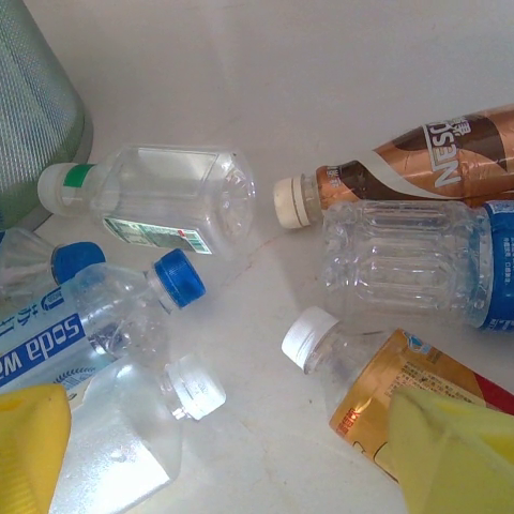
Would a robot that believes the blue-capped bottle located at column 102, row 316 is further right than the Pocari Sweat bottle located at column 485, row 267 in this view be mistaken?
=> yes
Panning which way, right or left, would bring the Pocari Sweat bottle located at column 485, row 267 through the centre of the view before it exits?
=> right
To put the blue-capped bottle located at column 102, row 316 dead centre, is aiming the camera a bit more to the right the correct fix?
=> no
